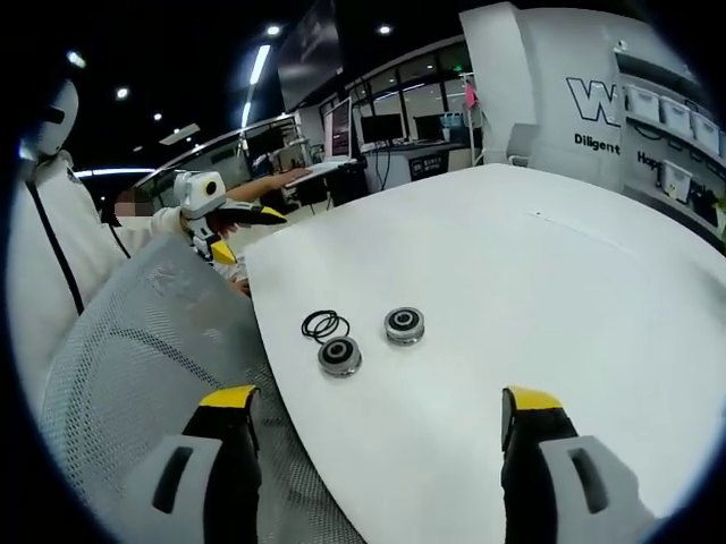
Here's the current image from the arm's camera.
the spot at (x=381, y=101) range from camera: 363 cm.
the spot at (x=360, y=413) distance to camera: 18 cm.
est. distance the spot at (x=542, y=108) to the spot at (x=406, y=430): 266 cm.
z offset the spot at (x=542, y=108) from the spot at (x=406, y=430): 124 cm.
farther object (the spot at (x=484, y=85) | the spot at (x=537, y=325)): The spot at (x=484, y=85).
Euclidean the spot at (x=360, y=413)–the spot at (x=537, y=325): 20 cm.
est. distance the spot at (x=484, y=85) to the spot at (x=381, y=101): 252 cm.
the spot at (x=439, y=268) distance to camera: 34 cm.
